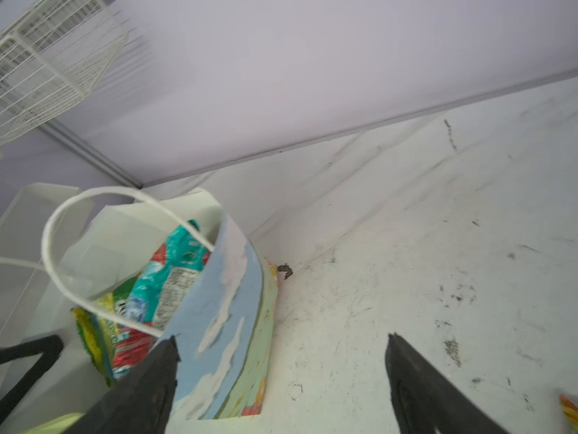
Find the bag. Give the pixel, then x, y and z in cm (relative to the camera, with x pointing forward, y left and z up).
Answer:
[228, 300], at (23.1, 5.8, -7.4)

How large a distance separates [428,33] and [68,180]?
0.862 metres

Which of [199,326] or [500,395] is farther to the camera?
[500,395]

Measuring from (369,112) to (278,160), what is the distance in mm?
220

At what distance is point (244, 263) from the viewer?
0.262 m

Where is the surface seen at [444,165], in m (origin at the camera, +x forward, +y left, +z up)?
(0.428, -0.265, 0.083)

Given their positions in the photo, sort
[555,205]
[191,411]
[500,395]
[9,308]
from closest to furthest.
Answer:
[191,411] → [500,395] → [555,205] → [9,308]

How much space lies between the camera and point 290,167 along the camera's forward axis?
0.558 metres

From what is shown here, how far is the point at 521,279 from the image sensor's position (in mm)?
324

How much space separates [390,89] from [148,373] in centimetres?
54.2

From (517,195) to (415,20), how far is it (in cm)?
28.9

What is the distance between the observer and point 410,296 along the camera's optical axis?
0.360m

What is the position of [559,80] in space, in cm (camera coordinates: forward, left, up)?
(42.0, -44.9, 21.1)

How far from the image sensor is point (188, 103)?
52.2 centimetres

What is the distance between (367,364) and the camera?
34.1 centimetres

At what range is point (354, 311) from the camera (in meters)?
0.377

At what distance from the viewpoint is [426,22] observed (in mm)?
380

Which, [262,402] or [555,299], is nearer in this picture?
[555,299]
